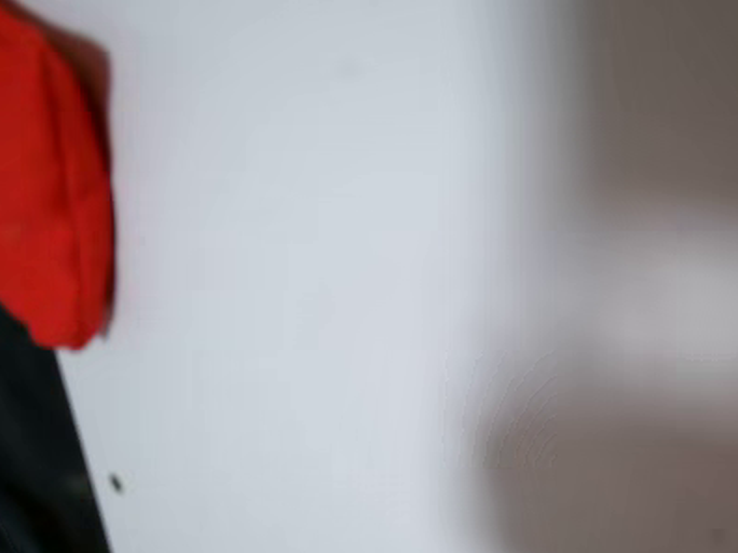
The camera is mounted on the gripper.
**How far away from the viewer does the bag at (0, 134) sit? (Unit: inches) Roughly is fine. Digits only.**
7

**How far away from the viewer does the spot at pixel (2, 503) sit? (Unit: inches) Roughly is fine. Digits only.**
16

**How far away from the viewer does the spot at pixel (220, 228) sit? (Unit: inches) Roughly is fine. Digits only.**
7

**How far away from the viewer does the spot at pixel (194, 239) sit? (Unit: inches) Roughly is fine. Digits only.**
7

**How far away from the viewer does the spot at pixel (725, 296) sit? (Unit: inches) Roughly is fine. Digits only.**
4

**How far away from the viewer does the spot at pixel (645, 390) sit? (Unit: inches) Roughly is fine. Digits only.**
4

